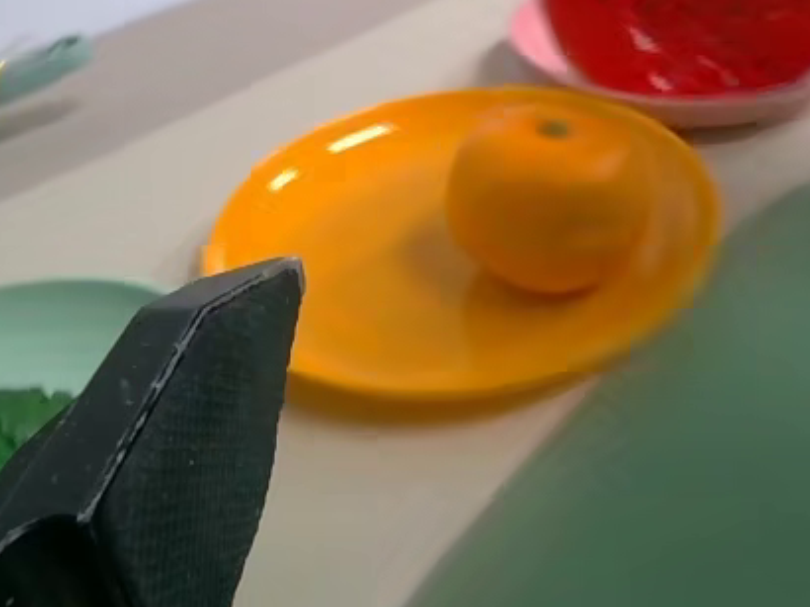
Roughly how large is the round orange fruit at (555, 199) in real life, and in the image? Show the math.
Physical size ≈ 7.2 cm
Endpoints: (447, 199), (647, 199)
Size in pixels = 647 - 447 = 200 px
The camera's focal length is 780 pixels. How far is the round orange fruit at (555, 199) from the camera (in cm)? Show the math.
Depth = focal length · physical size / size in pixels = 780 · 7.2 / 200 = 28.1 cm
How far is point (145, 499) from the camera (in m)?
0.061
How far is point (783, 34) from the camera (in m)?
0.391
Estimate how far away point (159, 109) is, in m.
0.482
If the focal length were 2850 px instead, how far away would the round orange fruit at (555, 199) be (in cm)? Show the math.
Depth = focal length · physical size / size in pixels = 2850 · 7.2 / 200 = 102.6 cm
